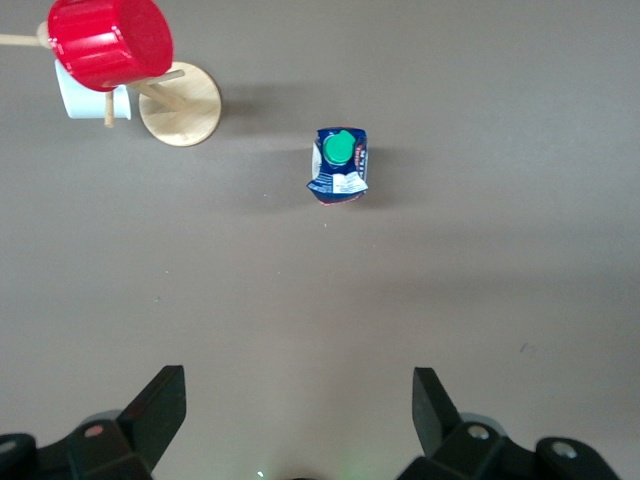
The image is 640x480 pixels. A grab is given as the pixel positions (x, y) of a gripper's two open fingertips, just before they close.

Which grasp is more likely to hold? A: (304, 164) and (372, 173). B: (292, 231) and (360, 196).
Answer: A

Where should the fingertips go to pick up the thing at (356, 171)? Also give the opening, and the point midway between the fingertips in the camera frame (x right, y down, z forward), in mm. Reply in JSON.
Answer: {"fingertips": [[303, 166], [374, 168]], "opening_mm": 81, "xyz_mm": [18, -88, 443]}

